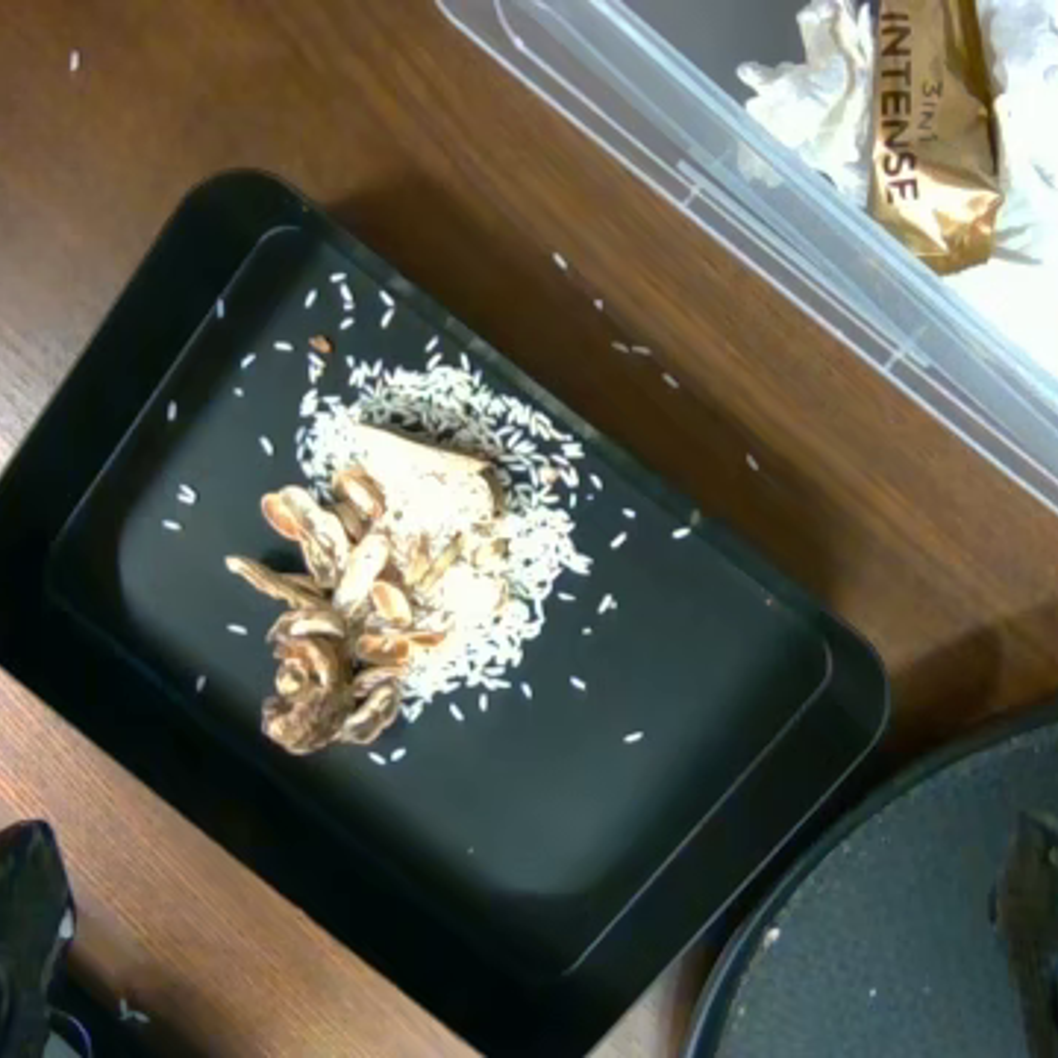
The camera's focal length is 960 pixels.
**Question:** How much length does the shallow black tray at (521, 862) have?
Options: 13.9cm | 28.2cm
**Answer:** 28.2cm

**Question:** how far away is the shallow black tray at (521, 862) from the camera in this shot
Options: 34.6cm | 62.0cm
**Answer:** 34.6cm

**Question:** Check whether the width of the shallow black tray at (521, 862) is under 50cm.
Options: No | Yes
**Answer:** Yes

